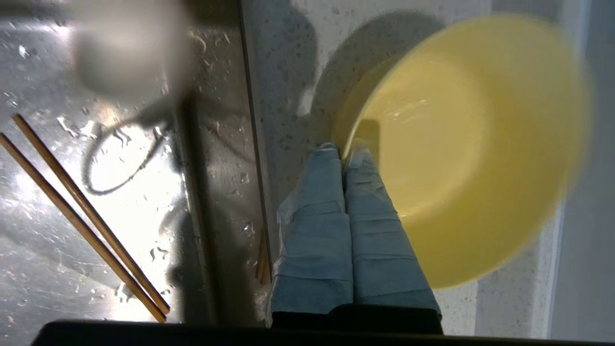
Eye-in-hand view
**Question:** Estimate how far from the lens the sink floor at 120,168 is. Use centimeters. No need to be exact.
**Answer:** around 31 centimeters

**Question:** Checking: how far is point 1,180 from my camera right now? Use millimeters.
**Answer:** around 279 millimeters

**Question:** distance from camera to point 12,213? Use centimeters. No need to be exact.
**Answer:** around 29 centimeters

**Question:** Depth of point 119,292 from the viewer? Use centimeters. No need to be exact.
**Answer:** around 33 centimeters

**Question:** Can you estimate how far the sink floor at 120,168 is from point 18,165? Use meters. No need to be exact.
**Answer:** around 0.08 meters

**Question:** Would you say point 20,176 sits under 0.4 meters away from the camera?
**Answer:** yep

